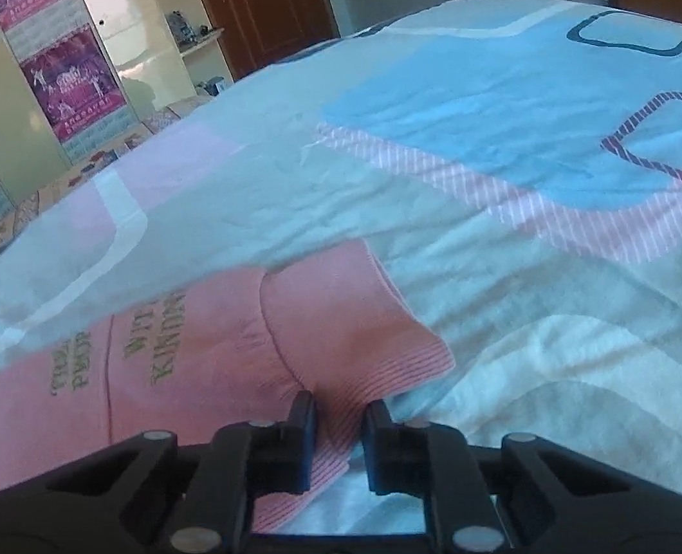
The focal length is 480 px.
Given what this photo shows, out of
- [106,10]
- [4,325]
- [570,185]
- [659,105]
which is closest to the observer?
[570,185]

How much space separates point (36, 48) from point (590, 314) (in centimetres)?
235.7

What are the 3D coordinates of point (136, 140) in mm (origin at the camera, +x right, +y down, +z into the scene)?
(-705, -476, 1515)

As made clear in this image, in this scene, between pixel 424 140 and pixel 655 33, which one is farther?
pixel 655 33

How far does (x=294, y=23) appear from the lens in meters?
2.784

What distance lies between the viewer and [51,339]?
0.240 meters

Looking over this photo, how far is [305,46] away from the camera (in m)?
2.895

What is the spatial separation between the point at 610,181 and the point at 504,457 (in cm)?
15.3

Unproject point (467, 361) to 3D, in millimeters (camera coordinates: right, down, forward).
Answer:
(40, 26, 145)

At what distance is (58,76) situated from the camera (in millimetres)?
1800

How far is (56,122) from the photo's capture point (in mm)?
1879

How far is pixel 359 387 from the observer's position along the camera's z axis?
5.24 inches

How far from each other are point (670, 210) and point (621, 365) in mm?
83

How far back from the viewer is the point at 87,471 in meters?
0.072

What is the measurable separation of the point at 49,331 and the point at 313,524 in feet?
0.706

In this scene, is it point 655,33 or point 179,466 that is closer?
point 179,466

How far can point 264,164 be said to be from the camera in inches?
11.48
